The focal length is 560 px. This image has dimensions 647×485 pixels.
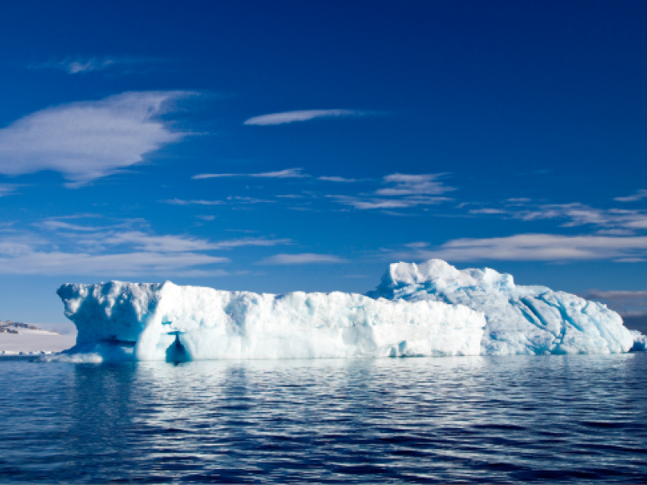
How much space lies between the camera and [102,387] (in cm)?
1794

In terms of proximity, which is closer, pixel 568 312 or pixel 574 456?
pixel 574 456

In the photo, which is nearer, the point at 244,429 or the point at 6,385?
the point at 244,429

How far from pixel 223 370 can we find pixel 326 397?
11889 mm

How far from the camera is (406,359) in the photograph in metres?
37.8

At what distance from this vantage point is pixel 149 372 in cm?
2445

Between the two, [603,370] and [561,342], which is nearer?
[603,370]

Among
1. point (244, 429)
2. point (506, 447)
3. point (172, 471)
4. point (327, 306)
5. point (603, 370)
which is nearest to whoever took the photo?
point (172, 471)

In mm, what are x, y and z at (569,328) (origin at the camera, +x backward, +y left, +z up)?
(-45717, -20117, -7032)

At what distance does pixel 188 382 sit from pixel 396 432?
451 inches

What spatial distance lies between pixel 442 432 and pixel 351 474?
335cm

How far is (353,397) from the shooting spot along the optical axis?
579 inches

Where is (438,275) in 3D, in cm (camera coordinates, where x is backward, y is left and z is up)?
(-5562, -1142, -332)

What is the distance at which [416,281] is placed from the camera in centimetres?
5562

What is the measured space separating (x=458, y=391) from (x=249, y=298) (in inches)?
788

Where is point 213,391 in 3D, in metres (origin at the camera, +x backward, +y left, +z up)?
(-16.28, 3.21, -4.35)

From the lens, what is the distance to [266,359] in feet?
116

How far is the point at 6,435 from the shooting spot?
9436mm

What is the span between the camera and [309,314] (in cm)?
3531

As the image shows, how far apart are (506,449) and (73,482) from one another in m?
5.78

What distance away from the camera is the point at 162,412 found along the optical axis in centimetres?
1209

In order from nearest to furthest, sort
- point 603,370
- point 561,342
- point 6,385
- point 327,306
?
point 6,385, point 603,370, point 327,306, point 561,342

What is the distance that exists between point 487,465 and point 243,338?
27.9 metres
